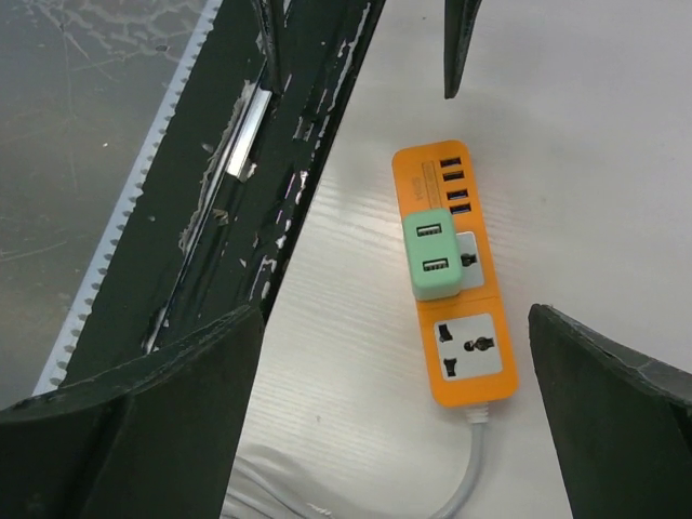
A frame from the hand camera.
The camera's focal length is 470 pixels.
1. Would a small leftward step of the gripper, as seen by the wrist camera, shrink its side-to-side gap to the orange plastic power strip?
no
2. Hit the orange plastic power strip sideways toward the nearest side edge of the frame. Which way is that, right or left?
right
